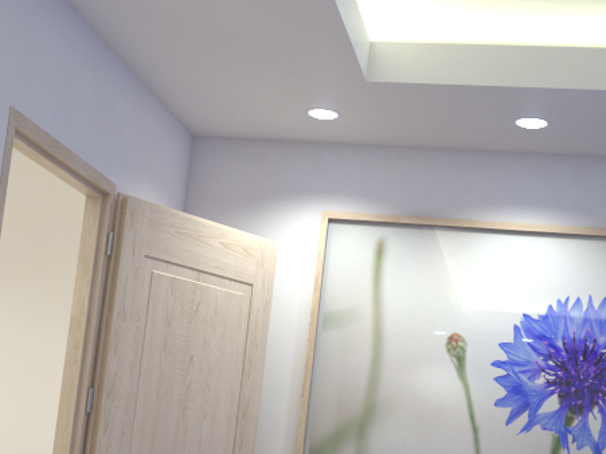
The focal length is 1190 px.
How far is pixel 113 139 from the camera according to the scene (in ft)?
14.4

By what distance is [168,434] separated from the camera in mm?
4495

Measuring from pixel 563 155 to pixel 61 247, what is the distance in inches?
87.7

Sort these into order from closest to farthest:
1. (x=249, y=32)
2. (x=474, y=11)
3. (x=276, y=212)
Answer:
1. (x=249, y=32)
2. (x=474, y=11)
3. (x=276, y=212)

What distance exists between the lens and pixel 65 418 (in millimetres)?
4207

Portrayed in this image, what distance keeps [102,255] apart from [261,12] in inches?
43.4

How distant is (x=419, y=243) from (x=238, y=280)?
80 centimetres

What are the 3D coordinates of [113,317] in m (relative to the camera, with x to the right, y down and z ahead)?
(-0.69, 0.33, 4.32)

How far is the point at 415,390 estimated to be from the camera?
4.92 m

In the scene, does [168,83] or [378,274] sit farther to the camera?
[378,274]

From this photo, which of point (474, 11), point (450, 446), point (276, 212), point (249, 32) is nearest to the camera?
point (249, 32)

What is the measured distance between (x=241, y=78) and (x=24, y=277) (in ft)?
5.10

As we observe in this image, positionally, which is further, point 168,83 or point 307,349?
point 307,349

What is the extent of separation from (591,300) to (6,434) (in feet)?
8.52

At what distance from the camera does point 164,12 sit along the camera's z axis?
3.91 m

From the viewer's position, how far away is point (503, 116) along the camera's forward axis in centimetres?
461

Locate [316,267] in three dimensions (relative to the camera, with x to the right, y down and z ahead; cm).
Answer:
(6, 18, 509)

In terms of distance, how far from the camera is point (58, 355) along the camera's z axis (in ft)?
17.2

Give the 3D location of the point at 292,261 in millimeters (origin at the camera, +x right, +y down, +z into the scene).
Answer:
(-47, 149, 5150)

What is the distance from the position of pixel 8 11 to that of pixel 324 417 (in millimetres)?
2261

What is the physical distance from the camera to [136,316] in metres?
4.40

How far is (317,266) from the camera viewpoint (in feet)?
16.7

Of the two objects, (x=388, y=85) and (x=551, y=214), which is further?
(x=551, y=214)
